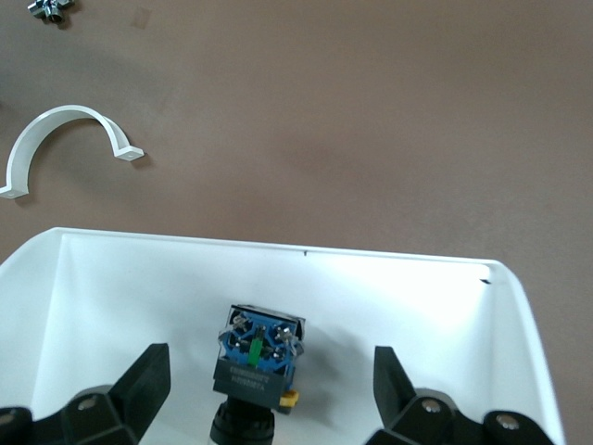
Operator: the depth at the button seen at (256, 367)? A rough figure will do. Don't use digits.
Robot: Eighteen centimetres.
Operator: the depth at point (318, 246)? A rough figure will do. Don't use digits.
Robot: Forty centimetres.
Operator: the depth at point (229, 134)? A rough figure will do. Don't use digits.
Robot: Forty-four centimetres.
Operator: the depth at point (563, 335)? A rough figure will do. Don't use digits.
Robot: Thirty-five centimetres.
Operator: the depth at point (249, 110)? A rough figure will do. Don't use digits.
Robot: Forty-four centimetres.
